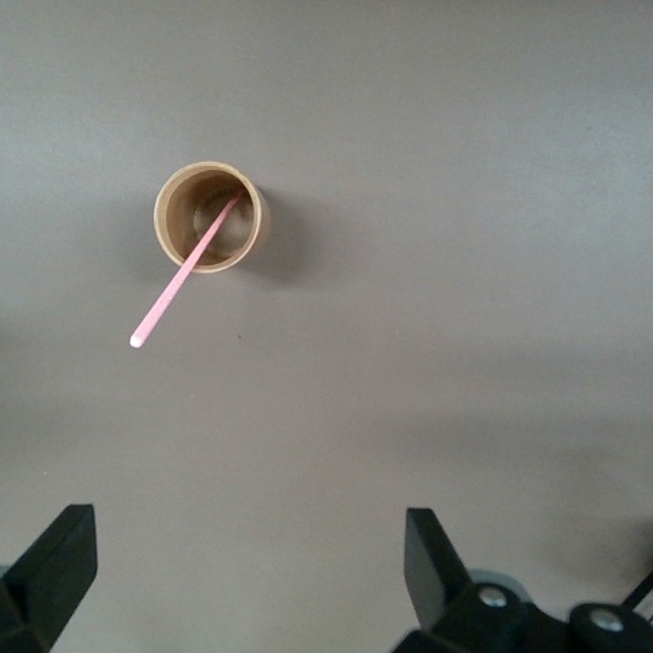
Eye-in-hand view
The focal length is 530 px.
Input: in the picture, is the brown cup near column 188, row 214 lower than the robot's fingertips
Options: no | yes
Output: no
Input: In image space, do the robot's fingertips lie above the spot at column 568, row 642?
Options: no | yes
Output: yes
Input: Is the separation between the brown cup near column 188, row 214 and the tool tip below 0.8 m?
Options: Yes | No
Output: Yes
